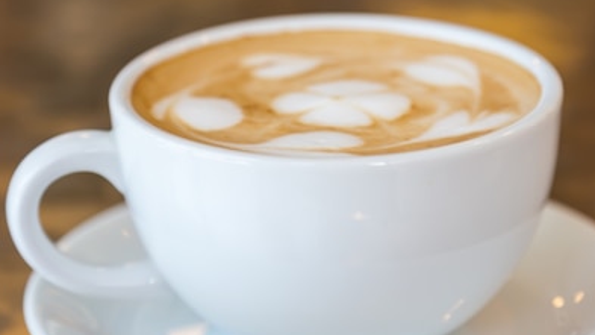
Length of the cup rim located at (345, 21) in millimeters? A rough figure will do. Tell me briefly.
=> Probably 120 millimetres.
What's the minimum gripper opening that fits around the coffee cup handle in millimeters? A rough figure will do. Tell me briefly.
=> 29 millimetres
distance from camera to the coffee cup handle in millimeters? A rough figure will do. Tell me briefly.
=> 458 millimetres, roughly.
